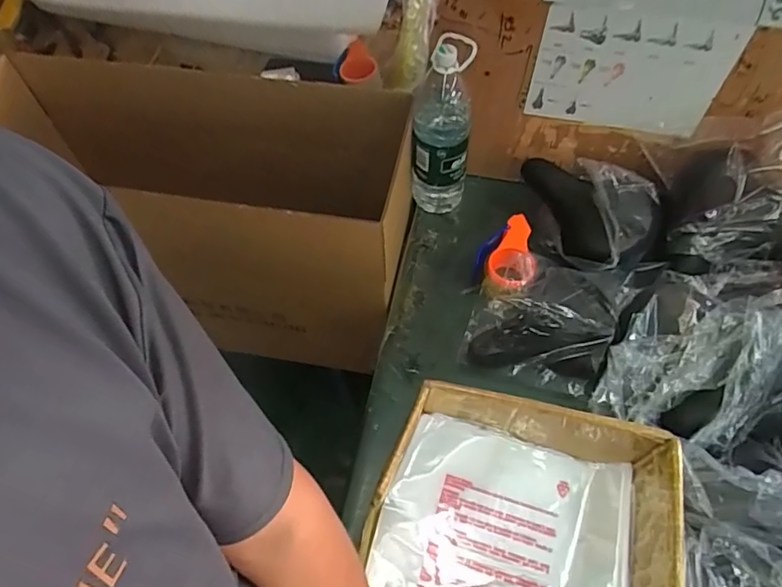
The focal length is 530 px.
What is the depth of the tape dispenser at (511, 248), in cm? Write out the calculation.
Edge pixels: (526, 218), (491, 285)
Actual span ≈ 13.2 cm
Span in the image = √((526 - 491)² + (285 - 218)²) = 76 px
Depth = focal length · actual span / span in the image = 530 · 13.2 / 76 = 92.1 cm
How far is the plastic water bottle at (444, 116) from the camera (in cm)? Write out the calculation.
Edge pixels: (441, 41), (441, 214)
Actual span ≈ 30.8 cm
Span in the image = 214 - 41 = 173 px
Depth = focal length · actual span / span in the image = 530 · 30.8 / 173 = 94.4 cm
